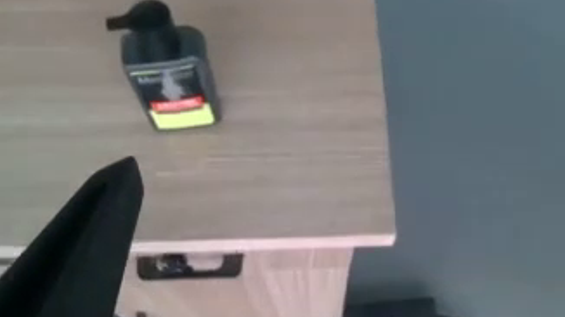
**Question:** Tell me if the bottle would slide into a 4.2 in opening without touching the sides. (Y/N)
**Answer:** Y

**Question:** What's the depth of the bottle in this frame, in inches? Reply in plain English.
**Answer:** The camera's distance to the bottle comes out to 16.9 in.

